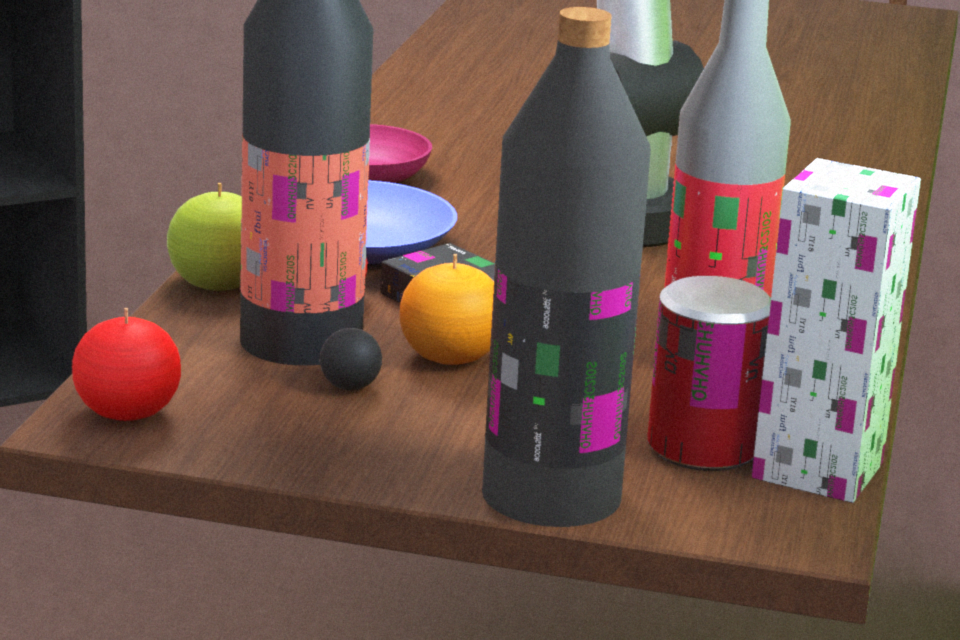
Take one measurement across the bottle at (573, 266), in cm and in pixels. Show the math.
Physical size ≈ 8.7 cm
Edge pixels: (495, 262), (640, 271)
Apparent size = sqrt((640 - 495)^2 + (271 - 262)^2) = 145 px
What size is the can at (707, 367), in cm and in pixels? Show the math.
Physical size ≈ 12.6 cm
Edge pixels: (698, 469), (717, 276)
Apparent size = sqrt((717 - 698)^2 + (469 - 276)^2) = 194 px
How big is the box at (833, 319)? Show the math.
Physical size ≈ 20.9 cm
Edge pixels: (811, 492), (854, 166)
Apparent size = sqrt((854 - 811)^2 + (492 - 166)^2) = 329 px
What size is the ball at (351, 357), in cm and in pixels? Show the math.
Physical size ≈ 4.1 cm
Edge pixels: (351, 328), (351, 389)
Apparent size = 389 - 328 = 61 px
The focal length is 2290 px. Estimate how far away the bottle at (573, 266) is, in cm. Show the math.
Distance from the camera = focal length * physical size / apparent size = 2290 * 8.7 / 145 = 137.4 cm
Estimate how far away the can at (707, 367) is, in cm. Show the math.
Distance from the camera = focal length * physical size / apparent size = 2290 * 12.6 / 194 = 148.7 cm
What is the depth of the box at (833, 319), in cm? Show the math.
Distance from the camera = focal length * physical size / apparent size = 2290 * 20.9 / 329 = 145.5 cm
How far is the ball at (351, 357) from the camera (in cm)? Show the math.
Distance from the camera = focal length * physical size / apparent size = 2290 * 4.1 / 61 = 153.9 cm
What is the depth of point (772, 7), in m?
2.58
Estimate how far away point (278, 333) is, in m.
1.60
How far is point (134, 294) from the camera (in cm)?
363.5
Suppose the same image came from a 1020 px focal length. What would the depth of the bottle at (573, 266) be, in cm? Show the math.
Distance from the camera = focal length * physical size / apparent size = 1020 * 8.7 / 145 = 61.2 cm
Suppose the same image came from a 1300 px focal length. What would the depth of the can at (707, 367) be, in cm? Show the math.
Distance from the camera = focal length * physical size / apparent size = 1300 * 12.6 / 194 = 84.4 cm
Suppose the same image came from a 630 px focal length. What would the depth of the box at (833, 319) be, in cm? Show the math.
Distance from the camera = focal length * physical size / apparent size = 630 * 20.9 / 329 = 40.0 cm
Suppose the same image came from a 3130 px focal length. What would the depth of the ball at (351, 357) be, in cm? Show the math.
Distance from the camera = focal length * physical size / apparent size = 3130 * 4.1 / 61 = 210.4 cm
